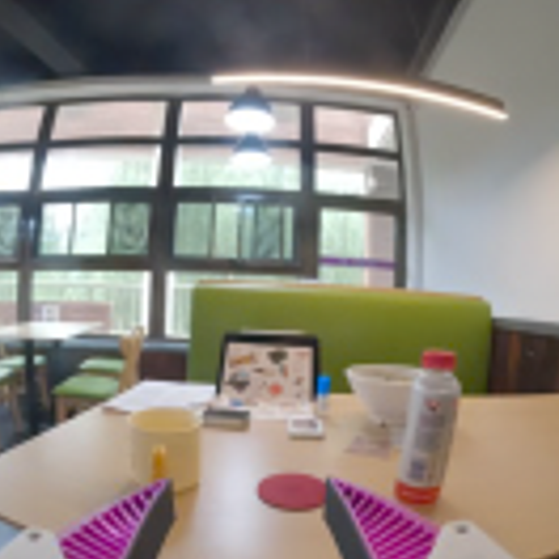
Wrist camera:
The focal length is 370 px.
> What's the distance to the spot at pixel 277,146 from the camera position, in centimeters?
roughly 332.4 cm
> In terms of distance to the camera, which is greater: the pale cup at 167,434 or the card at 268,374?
the card
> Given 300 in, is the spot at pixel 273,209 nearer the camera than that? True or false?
true
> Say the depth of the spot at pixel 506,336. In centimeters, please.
roughly 131.6 cm
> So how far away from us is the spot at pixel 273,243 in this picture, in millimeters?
roughly 3314 mm
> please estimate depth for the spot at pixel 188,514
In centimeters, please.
roughly 31.5 cm
